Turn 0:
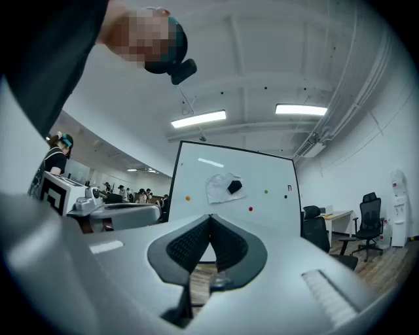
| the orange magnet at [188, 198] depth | 0.65 metres |
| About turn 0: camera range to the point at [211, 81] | 1.89 metres |
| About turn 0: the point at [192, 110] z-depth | 1.96 metres |
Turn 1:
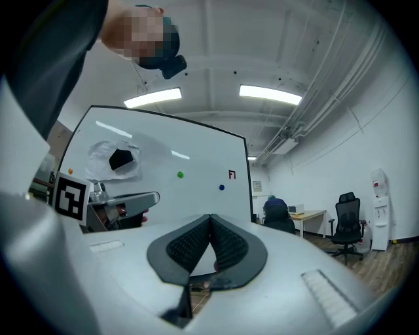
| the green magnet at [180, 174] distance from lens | 0.48 metres |
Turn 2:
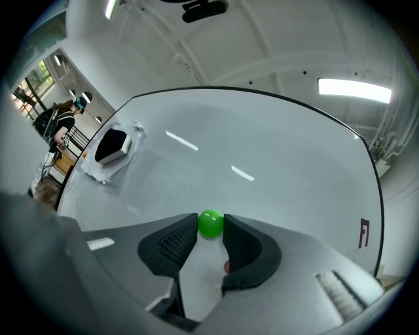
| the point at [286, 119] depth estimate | 0.18 metres |
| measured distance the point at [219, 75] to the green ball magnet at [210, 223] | 2.63 metres |
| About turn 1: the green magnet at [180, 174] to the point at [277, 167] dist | 4.74 metres |
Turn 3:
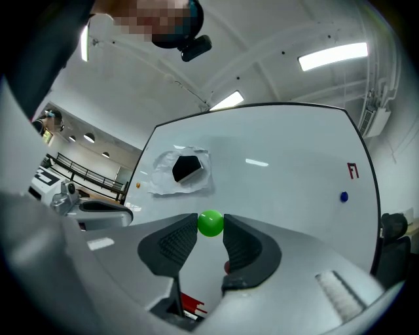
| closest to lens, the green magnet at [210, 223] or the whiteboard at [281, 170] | the green magnet |
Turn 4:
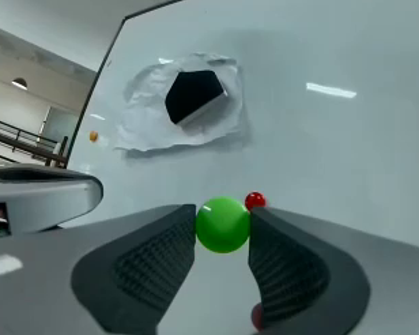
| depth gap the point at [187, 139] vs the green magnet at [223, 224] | 0.25 metres |
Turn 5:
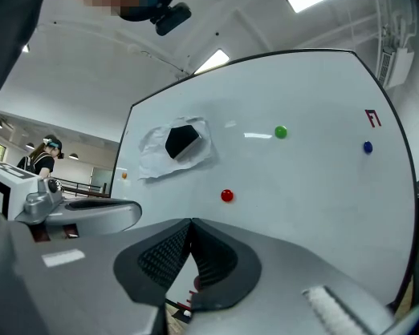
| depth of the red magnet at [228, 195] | 0.29 metres |
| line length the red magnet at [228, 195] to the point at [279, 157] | 0.15 metres |
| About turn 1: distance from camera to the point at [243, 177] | 0.63 metres |
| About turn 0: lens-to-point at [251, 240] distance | 0.06 metres |
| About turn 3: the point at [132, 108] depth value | 2.08 metres |
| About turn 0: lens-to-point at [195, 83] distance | 1.94 metres |
